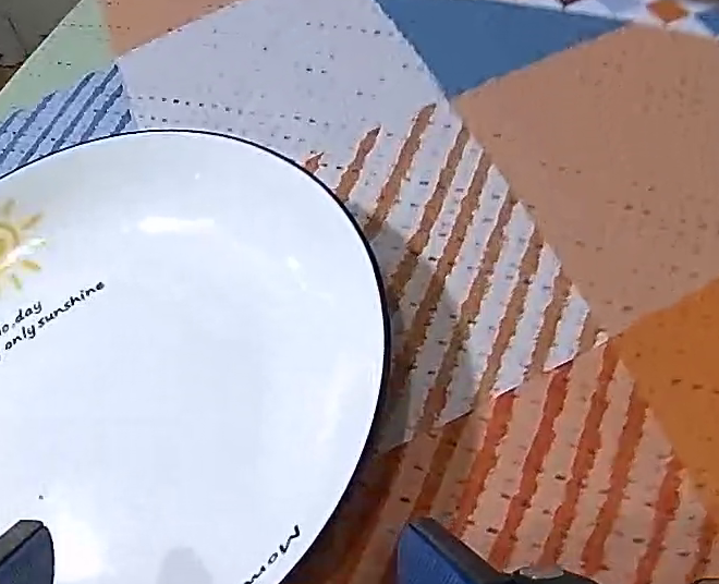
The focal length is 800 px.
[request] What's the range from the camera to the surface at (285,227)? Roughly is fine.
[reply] 26 centimetres
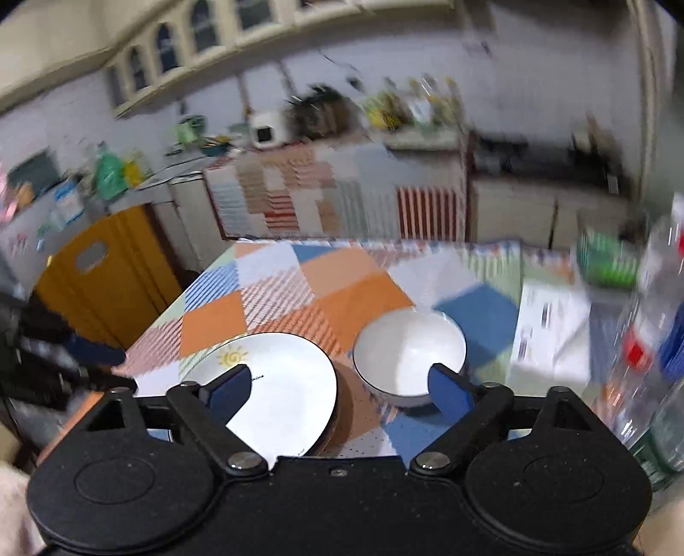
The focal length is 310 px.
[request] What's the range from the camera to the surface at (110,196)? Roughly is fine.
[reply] 188 centimetres
